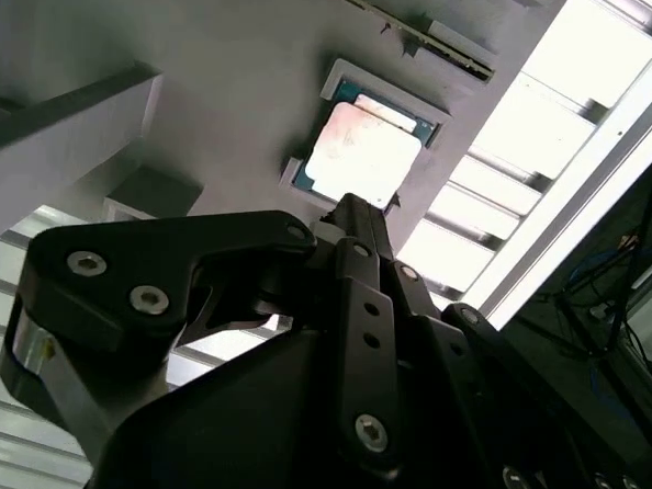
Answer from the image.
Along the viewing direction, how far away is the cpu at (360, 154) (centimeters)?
19.5 cm.

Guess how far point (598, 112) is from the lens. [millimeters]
204 mm or so.

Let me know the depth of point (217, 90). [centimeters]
19.8 cm.

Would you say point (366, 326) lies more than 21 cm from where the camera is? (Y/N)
N.

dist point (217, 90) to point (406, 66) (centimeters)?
It's about 8.5 cm.

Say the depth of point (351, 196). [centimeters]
Somewhere near 16.5 cm.

